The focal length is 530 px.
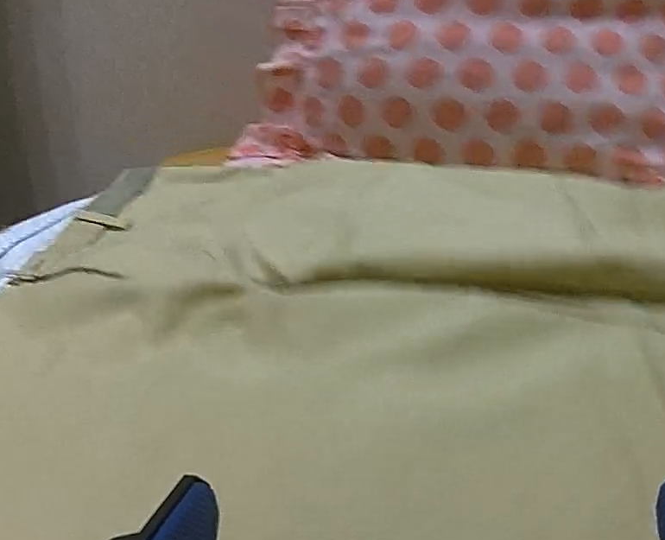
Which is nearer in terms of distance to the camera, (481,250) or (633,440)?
(633,440)

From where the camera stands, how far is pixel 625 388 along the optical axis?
0.570 ft

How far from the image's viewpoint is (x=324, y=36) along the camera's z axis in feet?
1.560

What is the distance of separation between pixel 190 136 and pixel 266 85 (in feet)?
0.594

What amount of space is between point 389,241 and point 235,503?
0.508 ft

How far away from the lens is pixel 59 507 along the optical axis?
15.2 centimetres

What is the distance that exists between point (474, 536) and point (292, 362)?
105 millimetres

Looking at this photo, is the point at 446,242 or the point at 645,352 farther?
the point at 446,242

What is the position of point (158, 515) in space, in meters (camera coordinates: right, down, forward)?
(-0.036, 0.046, 0.093)

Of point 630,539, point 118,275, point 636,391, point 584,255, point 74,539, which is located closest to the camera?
point 630,539

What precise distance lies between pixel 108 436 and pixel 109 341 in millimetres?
67

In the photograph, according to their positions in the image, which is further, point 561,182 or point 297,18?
point 297,18

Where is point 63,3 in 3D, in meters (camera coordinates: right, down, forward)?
(-0.422, -0.404, 0.654)

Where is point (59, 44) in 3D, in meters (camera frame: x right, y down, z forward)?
(-0.430, -0.348, 0.682)

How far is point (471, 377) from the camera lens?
19.2cm

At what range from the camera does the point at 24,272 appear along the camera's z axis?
1.050ft

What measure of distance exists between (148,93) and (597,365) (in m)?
0.680

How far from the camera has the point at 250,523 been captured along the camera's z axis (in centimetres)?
14.4

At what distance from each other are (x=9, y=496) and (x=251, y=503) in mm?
97

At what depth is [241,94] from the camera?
656 millimetres

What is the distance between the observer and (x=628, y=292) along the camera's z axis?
0.226 m

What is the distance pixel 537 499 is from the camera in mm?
141

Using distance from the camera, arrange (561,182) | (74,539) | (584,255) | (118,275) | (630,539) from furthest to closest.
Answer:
(561,182) > (118,275) > (584,255) > (74,539) > (630,539)
